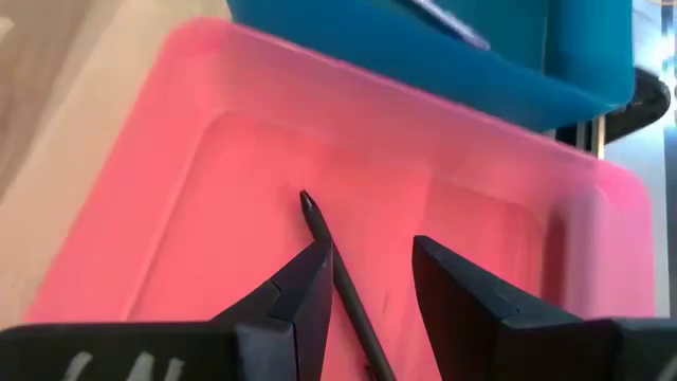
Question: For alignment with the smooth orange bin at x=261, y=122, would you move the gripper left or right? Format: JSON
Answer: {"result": "left"}

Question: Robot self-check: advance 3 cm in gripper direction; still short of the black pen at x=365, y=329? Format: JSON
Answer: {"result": true}

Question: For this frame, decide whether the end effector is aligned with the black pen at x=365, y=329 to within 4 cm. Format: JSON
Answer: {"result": false}

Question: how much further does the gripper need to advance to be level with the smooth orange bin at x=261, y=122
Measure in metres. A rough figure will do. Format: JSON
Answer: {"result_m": 0.13}

